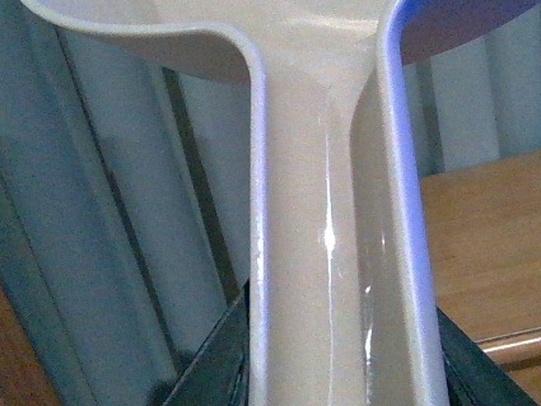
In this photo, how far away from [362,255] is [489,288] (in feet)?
1.557

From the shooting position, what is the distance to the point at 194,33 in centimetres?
10.2

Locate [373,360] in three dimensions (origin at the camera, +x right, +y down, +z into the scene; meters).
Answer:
(0.017, 0.026, 0.083)

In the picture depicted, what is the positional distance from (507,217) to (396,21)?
61.3cm

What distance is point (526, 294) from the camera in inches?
19.16

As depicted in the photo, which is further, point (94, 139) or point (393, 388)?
point (94, 139)

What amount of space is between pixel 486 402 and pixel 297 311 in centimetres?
3.2

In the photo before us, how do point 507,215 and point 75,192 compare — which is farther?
point 75,192

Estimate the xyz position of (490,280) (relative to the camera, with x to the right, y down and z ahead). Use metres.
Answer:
(0.229, 0.081, 0.522)

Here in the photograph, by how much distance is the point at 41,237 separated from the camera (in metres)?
0.779

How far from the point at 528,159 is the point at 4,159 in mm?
789

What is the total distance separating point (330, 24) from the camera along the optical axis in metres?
0.175

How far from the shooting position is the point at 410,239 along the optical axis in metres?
0.074

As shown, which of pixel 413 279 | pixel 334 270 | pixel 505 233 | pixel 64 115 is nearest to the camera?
pixel 413 279

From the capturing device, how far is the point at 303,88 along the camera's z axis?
10.6 cm

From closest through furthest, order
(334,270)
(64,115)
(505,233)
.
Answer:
(334,270)
(505,233)
(64,115)

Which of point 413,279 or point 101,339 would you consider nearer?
point 413,279

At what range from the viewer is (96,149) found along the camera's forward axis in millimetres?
777

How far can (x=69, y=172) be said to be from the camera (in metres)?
0.778

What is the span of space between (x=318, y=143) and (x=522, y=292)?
466 mm

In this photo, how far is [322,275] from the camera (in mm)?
92

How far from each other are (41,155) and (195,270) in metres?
0.289

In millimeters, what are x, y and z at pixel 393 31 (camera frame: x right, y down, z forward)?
(21, -30, 86)
